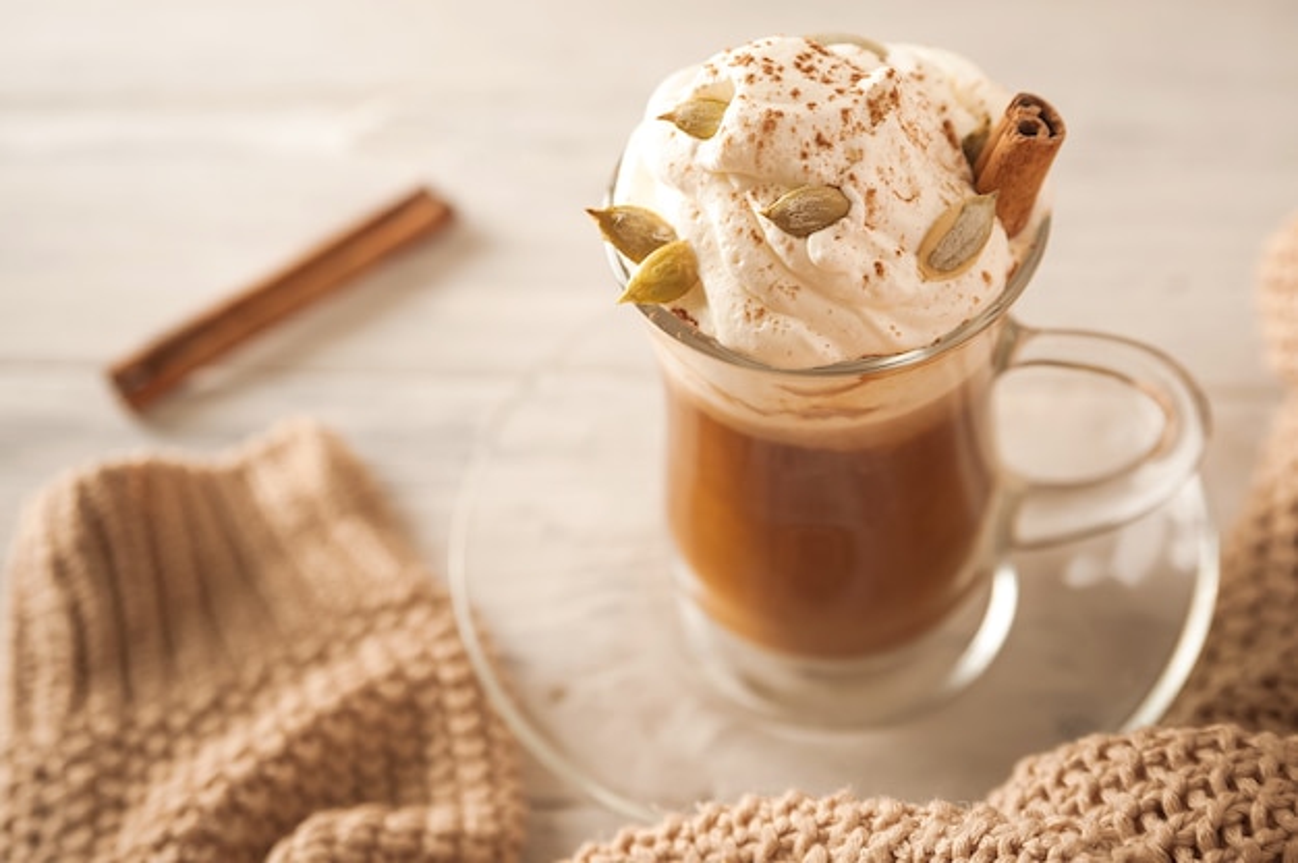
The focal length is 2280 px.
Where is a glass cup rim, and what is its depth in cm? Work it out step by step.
Position in the image: (865, 362)
Opposite edges: (654, 324), (1019, 295)
Span in the image = sqrt((1019 - 654)**2 + (324 - 295)**2) = 366 px
Actual span ~ 6.1 cm
Distance = focal length * actual span / span in the image = 2280 * 6.1 / 366 = 38.0 cm
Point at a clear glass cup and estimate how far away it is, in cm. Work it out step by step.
Position in the image: (878, 507)
Opposite edges: (679, 581), (1197, 391)
Span in the image = sqrt((1197 - 679)**2 + (581 - 391)**2) = 552 px
Actual span ~ 10.4 cm
Distance = focal length * actual span / span in the image = 2280 * 10.4 / 552 = 43.0 cm
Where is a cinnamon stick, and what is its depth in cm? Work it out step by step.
Position in the image: (274, 297)
Opposite edges: (117, 388), (444, 202)
Span in the image = sqrt((444 - 117)**2 + (388 - 202)**2) = 376 px
Actual span ~ 8.9 cm
Distance = focal length * actual span / span in the image = 2280 * 8.9 / 376 = 54.0 cm
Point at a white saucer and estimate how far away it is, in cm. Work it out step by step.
Position in the image: (631, 658)
Opposite edges: (450, 565), (1184, 677)
Span in the image = sqrt((1184 - 450)**2 + (677 - 565)**2) = 742 px
Actual span ~ 15.1 cm
Distance = focal length * actual span / span in the image = 2280 * 15.1 / 742 = 46.4 cm
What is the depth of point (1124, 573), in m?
0.466
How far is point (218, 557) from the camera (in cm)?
48.3
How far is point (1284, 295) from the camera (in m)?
0.478
